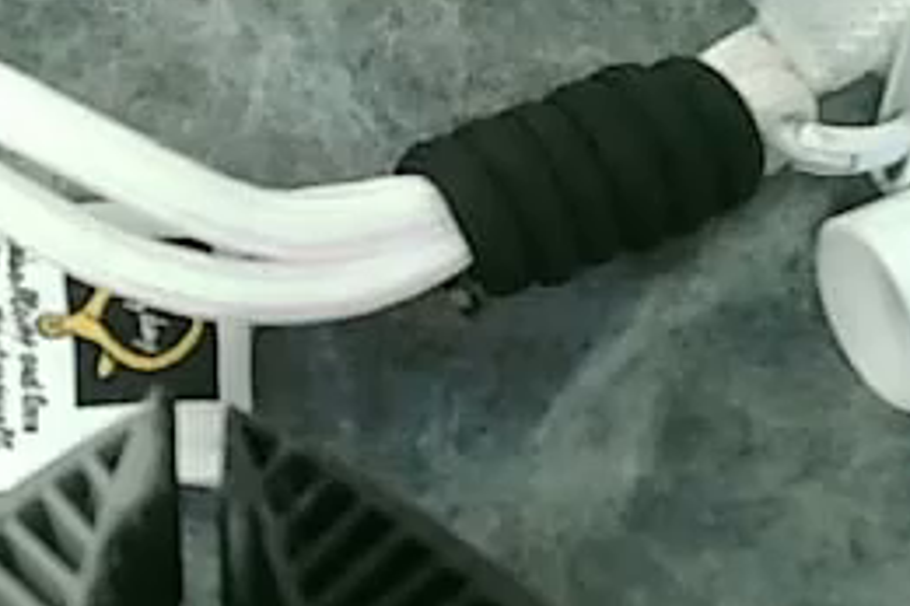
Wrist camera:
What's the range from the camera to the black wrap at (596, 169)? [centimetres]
Estimated at 15.5 centimetres.

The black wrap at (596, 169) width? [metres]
That'd be about 0.018 metres.

